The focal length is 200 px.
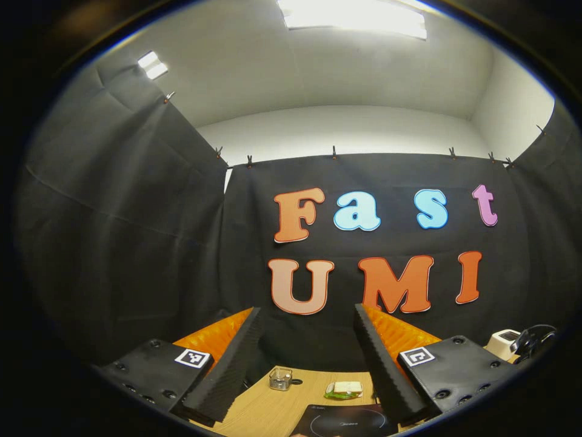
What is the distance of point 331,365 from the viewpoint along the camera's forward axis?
2.098ft

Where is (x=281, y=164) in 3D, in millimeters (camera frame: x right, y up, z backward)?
(-59, 368, -1117)

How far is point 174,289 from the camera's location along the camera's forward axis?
0.638 meters

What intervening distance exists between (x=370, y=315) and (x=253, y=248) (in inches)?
35.66

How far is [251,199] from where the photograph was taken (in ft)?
3.577

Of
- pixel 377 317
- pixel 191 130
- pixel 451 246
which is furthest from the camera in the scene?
pixel 191 130

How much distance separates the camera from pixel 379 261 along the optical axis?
0.739 m

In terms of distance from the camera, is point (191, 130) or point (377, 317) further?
point (191, 130)

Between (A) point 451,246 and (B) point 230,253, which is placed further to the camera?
(B) point 230,253

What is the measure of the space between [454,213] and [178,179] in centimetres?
133.6

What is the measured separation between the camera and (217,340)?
0.090 meters

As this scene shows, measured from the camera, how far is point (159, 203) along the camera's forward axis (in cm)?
65.8

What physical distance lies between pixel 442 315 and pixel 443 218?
513mm

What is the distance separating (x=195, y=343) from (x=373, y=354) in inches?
4.00

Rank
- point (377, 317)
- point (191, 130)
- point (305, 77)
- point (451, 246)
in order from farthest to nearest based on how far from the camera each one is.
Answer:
point (305, 77)
point (191, 130)
point (451, 246)
point (377, 317)

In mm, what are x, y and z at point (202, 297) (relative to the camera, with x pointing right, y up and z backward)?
(-422, -414, -773)

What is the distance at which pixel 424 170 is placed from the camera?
82.3 cm

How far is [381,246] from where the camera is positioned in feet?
2.503

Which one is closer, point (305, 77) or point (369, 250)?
point (369, 250)

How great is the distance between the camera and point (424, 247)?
27.25 inches

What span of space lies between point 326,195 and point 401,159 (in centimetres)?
48.6

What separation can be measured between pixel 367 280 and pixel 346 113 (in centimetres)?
228.0

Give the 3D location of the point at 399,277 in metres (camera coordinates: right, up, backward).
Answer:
(0.451, -0.282, -0.684)
